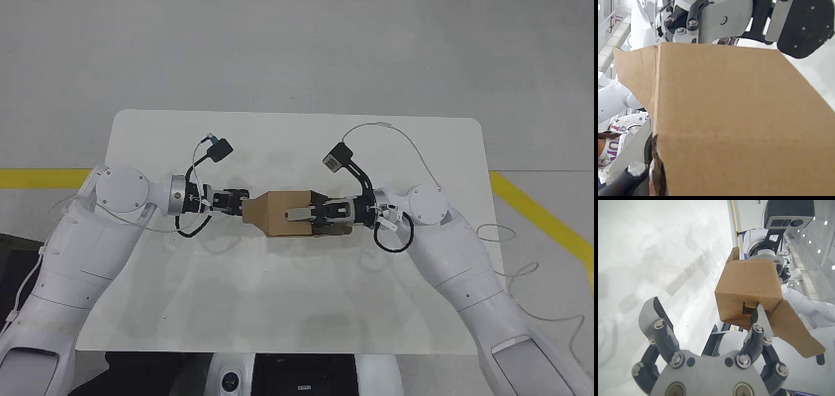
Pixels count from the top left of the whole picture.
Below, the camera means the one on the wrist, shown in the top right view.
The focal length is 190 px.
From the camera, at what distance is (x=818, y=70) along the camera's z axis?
280 millimetres

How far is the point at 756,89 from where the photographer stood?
0.316 ft

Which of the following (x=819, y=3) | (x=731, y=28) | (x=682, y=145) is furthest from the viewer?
(x=731, y=28)

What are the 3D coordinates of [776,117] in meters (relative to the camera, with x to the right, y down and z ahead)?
(0.024, 0.008, 0.082)

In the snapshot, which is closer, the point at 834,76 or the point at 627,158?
the point at 627,158

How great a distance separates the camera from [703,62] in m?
0.107

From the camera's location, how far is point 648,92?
0.133 meters

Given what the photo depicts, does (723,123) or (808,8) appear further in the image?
(808,8)

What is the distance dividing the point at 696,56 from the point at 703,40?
80 millimetres

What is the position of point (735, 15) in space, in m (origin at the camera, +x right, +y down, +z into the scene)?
(0.018, -0.080, 0.192)

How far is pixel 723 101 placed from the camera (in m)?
0.084

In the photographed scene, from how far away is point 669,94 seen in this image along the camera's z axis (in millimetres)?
82

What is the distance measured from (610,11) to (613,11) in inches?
4.29

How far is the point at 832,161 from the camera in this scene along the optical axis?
2.87 inches

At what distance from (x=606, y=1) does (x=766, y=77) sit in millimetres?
7330

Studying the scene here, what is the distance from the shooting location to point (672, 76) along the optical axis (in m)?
0.093

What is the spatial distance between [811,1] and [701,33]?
0.092 m
